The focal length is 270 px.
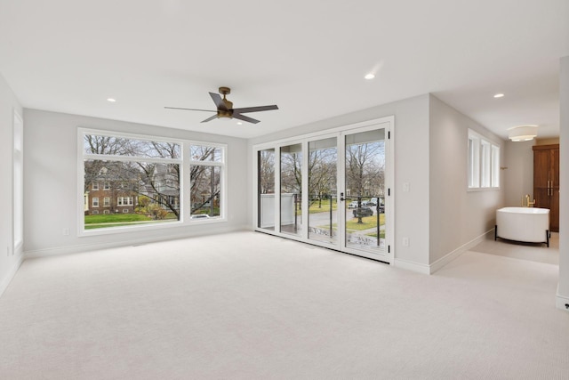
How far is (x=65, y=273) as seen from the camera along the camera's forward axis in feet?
12.0

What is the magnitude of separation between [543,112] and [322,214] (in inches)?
164

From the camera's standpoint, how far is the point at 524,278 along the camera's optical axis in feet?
11.3

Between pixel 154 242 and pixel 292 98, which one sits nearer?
pixel 292 98

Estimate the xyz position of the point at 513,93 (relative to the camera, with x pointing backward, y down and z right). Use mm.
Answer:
(-3672, -1308, 3119)

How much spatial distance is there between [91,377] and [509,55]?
4.31m

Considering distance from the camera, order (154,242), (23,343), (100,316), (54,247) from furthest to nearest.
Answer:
(154,242) → (54,247) → (100,316) → (23,343)

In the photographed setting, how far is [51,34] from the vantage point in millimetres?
2262

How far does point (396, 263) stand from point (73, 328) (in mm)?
3835

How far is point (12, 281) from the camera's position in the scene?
3334mm

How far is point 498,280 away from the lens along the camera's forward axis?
11.1 feet

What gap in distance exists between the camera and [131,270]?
148 inches

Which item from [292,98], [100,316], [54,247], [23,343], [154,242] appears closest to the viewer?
[23,343]

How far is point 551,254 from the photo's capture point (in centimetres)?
461

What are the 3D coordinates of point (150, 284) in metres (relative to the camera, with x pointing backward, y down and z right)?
(-3.27, 1.14, -1.62)

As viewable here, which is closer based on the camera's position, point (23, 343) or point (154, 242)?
point (23, 343)

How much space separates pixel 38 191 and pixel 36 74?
2.30 m

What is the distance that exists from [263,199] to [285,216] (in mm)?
924

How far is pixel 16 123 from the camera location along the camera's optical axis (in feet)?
13.2

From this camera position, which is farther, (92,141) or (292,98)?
(92,141)

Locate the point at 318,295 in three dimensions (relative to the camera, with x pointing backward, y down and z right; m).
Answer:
(-2.95, 1.15, 0.37)

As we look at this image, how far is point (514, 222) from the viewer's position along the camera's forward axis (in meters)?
5.39

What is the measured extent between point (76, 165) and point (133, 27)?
3.74m
